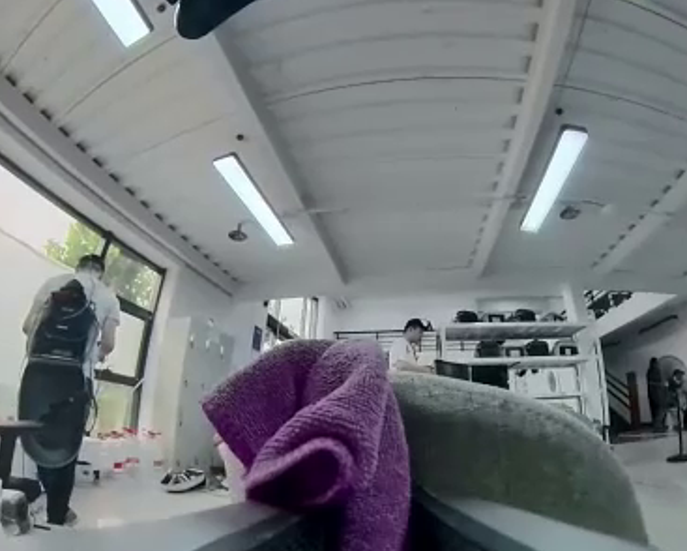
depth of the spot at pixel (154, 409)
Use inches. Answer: around 110.8 in
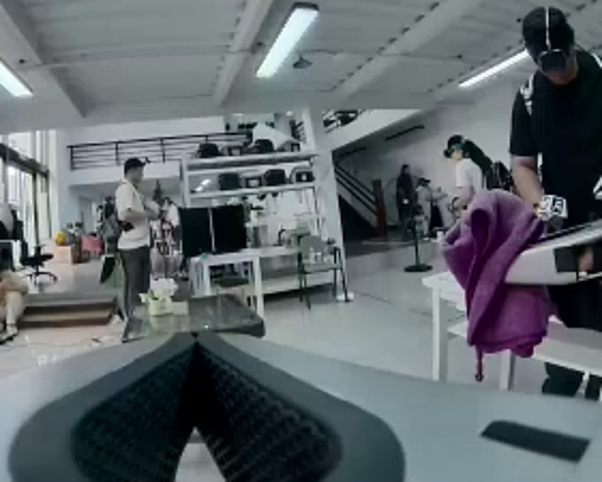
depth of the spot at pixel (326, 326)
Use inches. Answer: around 129.7 in
